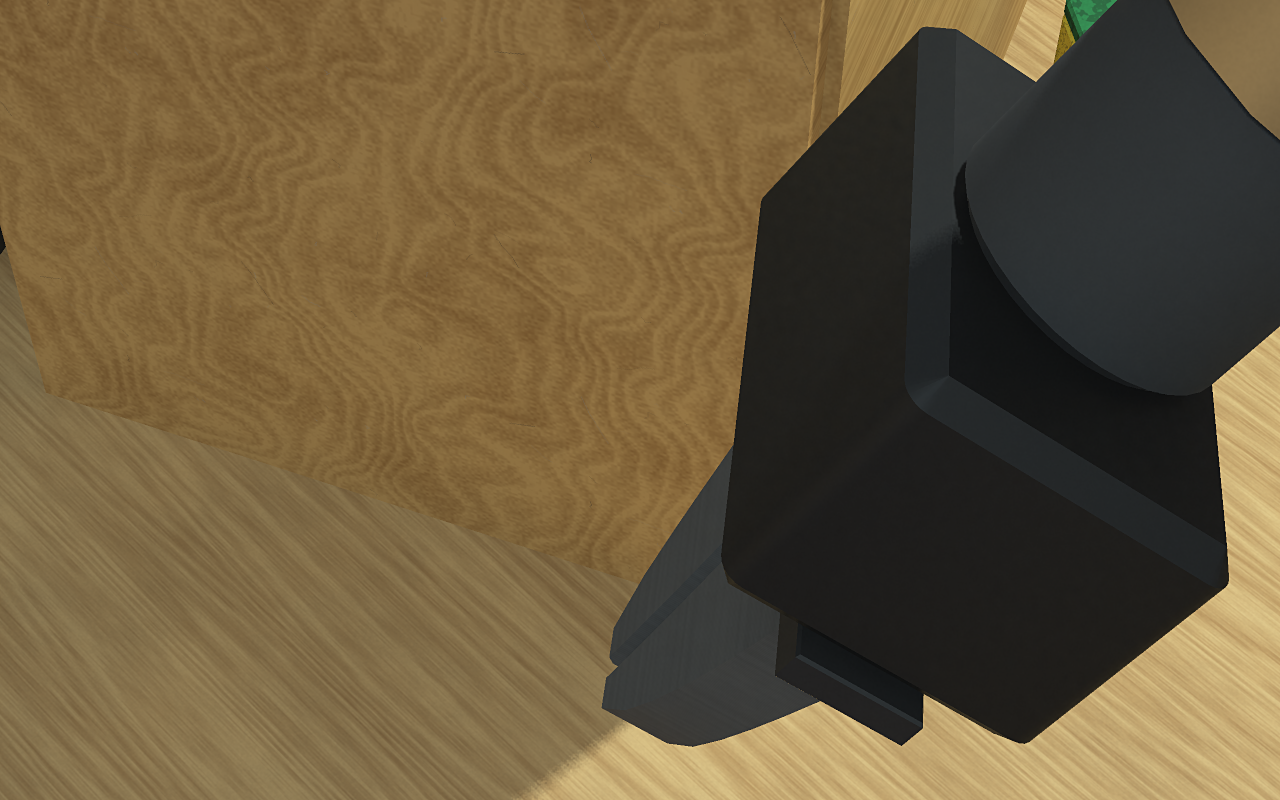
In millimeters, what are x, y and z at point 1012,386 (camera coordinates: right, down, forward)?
(51, -2, 360)

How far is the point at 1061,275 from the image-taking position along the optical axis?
365 mm

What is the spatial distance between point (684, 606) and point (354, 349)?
0.23 metres

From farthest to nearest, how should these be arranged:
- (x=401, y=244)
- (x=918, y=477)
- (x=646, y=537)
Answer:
(x=646, y=537) → (x=401, y=244) → (x=918, y=477)

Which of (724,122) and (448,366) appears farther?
(448,366)

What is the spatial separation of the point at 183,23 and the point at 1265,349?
0.32 m

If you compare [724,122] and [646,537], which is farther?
[646,537]

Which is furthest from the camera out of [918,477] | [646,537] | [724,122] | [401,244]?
[646,537]

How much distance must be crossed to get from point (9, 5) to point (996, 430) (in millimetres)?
321

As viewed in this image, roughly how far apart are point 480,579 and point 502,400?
0.208ft

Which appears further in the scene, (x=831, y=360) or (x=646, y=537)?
(x=646, y=537)

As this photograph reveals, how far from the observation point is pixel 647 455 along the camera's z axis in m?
0.64

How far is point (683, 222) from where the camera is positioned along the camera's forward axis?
569 millimetres

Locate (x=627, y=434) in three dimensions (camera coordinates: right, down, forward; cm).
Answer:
(-0.3, 0.8, 63.8)

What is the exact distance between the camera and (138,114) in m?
0.61

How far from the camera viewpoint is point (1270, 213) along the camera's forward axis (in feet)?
1.15

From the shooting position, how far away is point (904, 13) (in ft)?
1.92

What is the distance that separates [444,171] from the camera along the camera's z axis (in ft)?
1.92

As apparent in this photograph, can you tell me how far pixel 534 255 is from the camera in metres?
0.60

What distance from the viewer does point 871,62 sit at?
1.841 feet

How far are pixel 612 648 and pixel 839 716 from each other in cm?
21.6

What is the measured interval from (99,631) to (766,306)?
316 mm

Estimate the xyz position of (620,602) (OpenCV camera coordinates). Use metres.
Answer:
(-0.005, 0.052, 0.685)
